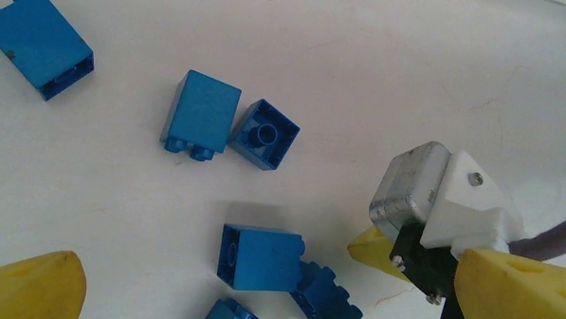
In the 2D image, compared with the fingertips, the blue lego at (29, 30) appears higher.
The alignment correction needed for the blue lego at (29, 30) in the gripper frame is 11 cm to the left and 4 cm up.
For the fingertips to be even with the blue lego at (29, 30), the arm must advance 11 cm.
